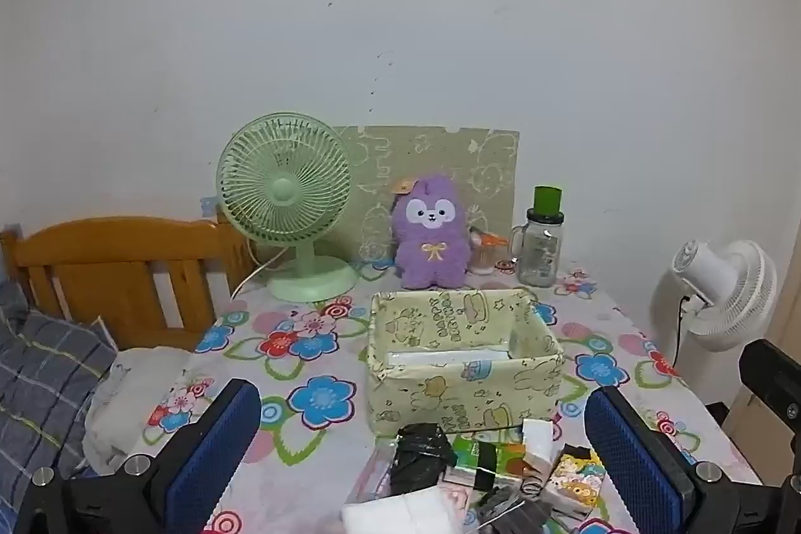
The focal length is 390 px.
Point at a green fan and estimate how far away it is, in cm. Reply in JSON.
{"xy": [283, 180], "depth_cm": 53.0}
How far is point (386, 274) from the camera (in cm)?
77.3
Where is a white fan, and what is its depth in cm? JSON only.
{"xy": [732, 287], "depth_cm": 69.5}
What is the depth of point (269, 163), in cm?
52.8
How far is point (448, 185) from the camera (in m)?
0.759
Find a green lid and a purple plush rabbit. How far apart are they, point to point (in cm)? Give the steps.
Green lid: pixel (545, 198), depth ≈ 67.3 cm
Purple plush rabbit: pixel (428, 218), depth ≈ 71.2 cm
Offset across the image ≈ 21.2 cm
Depth offset = 71.2 - 67.3 = 3.9 cm
Total distance = √(offset across the image² + depth offset²) = √(21.2² + 3.9²) = 21.6 cm
